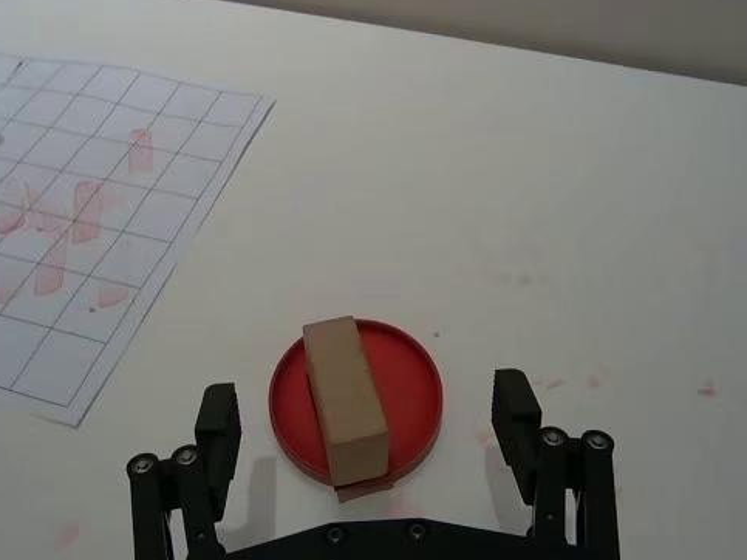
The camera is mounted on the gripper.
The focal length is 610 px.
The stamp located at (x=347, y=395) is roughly two centimetres across.
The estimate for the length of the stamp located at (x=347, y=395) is five centimetres.
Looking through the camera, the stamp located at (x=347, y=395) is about twenty centimetres away.
